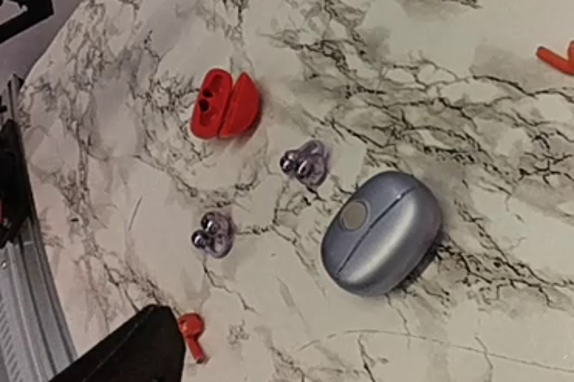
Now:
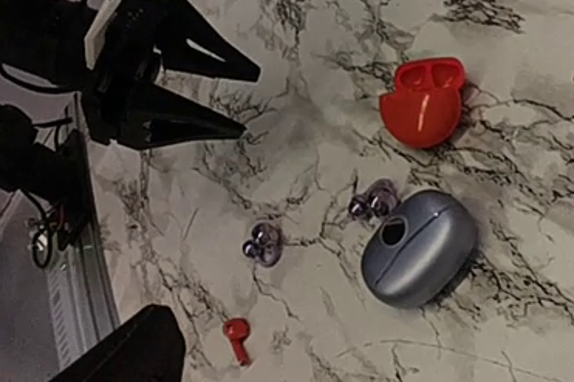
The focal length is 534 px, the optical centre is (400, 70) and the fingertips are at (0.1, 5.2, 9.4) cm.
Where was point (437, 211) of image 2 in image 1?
[399, 193]
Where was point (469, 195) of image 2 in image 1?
[431, 176]
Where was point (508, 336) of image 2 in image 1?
[480, 320]
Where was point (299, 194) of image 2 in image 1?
[248, 179]
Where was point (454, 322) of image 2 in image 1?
[422, 308]
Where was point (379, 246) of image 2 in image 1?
[340, 232]
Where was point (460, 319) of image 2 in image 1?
[428, 305]
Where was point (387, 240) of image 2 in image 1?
[348, 226]
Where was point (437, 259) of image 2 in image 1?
[402, 244]
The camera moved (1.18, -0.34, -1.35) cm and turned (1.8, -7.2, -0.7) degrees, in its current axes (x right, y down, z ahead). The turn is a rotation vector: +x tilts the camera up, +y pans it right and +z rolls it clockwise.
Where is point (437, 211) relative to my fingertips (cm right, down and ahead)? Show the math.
In image 1: (399, 193)
Lens distortion: small
With the camera's turn undone = (399, 193) rotated by (-1.8, 7.2, 0.7) degrees = (465, 212)
Disparity in x = 465 − 437 = 28 px
Pixels from centre = 465 − 400 = 65 px
Depth = (focal length × move right − pixels from centre × move ahead) ÷ disparity = (534 × 1.18 − 65 × (-1.35)) ÷ 28 = (630.12 − (-87.75)) ÷ 28 = 717.87 ÷ 28 = 25.6 cm
Right of the camera = (x − centre x) × depth ÷ focal length = (437 − 400) × 25.6 ÷ 534 = 1.8 cm
Down from the camera = (y − centre y) × depth ÷ focal length = (211 − 70) × 25.6 ÷ 534 = 6.8 cm
From the fingertips = (right, down, depth) − fingertips = (1.8, 6.8, 25.6) − (0.1, 5.2, 9.4) = (1.7, 1.6, 16.2) cm
Between the fingers? no
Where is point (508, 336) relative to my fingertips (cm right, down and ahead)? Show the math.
In image 1: (480, 320)
Lens distortion: too large to triangulate
Depth ≈ 22.1 cm
Right of the camera ≈ 5.0 cm
Down from the camera ≈ 12.2 cm
From the fingertips = (right, down, depth) − fingertips = (5.0, 12.2, 22.1) − (0.1, 5.2, 9.4) = (4.9, 7.0, 12.7) cm
Between the fingers? no
